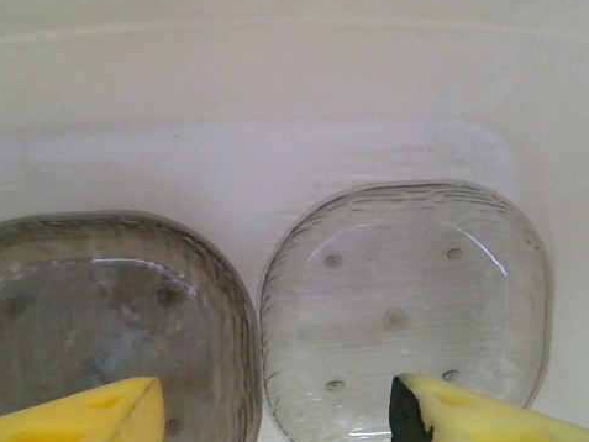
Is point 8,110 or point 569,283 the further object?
point 569,283

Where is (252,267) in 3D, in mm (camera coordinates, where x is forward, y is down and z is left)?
(233, 22, 20)

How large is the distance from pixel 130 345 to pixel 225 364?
0.145ft

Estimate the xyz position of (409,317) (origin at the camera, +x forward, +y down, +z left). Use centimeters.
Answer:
(25.1, 4.9, -5.8)

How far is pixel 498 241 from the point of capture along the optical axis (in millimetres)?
243

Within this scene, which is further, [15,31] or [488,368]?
[488,368]

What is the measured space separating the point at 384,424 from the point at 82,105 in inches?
8.41

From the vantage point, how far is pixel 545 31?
0.839ft

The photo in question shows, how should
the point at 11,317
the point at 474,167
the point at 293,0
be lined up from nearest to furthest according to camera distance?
the point at 11,317 → the point at 293,0 → the point at 474,167

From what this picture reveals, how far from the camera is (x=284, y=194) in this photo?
0.23 m

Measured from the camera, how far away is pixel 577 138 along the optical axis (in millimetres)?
267

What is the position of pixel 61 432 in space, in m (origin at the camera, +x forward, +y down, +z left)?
(0.073, 0.033, 0.036)

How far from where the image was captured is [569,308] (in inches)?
10.95

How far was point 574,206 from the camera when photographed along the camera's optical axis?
27.1cm

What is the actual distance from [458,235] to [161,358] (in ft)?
0.51

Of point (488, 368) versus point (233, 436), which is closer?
point (233, 436)

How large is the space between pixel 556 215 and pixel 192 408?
8.45 inches

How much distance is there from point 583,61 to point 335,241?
0.16 meters

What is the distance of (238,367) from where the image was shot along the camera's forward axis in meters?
0.22

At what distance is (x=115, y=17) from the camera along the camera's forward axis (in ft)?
0.70

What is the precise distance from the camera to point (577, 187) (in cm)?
27.0

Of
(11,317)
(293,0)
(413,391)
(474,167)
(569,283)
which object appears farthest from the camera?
(569,283)
